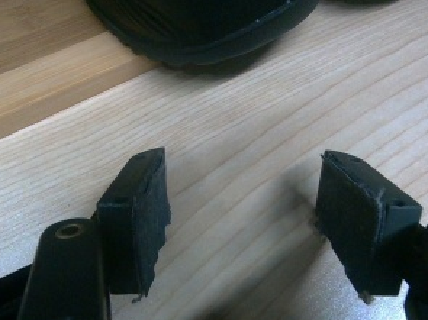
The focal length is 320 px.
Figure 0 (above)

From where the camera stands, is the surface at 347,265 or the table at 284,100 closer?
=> The surface at 347,265
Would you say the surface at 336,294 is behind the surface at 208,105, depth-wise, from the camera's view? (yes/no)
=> No
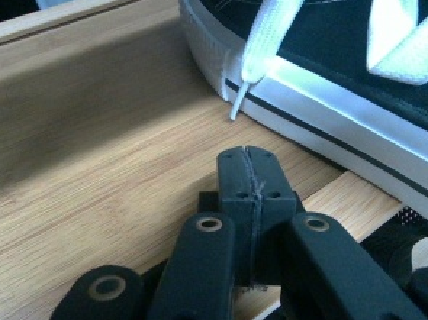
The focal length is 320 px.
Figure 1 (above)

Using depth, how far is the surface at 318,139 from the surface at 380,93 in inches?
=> 1.0 inches
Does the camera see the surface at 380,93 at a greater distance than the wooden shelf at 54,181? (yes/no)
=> No
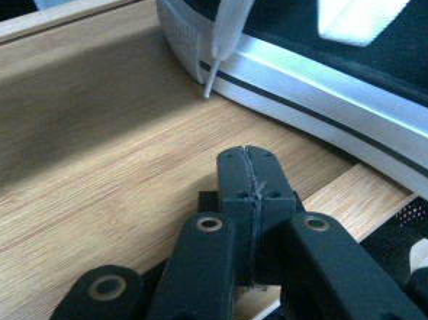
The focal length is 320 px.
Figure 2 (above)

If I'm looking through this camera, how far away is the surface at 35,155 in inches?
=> 5.2 inches
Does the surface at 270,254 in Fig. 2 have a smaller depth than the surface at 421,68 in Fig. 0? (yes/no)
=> Yes
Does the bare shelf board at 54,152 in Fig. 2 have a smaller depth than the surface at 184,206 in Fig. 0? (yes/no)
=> No
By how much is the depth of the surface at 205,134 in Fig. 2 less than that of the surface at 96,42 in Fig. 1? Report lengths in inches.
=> 2.0 inches
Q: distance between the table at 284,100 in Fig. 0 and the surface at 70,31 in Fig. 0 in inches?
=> 3.9 inches
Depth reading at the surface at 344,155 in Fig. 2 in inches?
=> 4.8 inches
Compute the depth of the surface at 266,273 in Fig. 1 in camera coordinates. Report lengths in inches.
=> 3.0 inches
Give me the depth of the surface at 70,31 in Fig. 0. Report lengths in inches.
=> 5.5 inches
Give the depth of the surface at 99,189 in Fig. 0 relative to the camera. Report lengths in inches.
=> 4.4 inches
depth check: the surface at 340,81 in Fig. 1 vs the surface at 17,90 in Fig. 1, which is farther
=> The surface at 17,90 in Fig. 1
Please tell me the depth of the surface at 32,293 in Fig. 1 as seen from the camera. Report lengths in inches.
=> 3.7 inches
